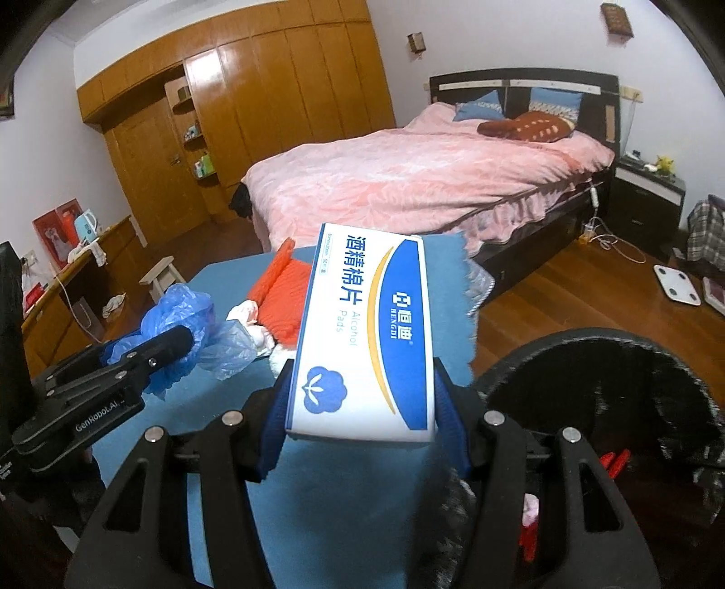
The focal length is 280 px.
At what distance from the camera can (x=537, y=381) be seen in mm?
226

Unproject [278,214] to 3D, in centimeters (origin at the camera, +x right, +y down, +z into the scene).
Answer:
(-22.7, -22.2, 69.0)

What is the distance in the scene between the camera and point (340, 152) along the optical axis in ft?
4.637

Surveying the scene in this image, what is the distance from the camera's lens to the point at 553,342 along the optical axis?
22.8cm

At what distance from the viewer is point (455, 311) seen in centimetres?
32.7

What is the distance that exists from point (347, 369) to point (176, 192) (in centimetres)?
377.1

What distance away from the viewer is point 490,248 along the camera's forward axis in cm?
84.2

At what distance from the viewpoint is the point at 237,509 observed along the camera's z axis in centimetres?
4.1

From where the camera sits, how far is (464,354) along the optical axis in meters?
0.281

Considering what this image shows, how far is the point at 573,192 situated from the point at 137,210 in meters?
4.280

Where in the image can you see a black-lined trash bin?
(603, 399)

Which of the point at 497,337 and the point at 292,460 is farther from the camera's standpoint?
the point at 497,337

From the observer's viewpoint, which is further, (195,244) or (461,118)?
(195,244)

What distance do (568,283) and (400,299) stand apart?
3.973 ft

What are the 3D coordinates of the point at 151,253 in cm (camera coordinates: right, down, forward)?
(-274.3, -56.4, 277.7)

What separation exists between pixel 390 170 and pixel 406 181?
11.2cm

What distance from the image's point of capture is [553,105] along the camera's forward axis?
1157 mm

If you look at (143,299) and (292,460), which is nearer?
(292,460)
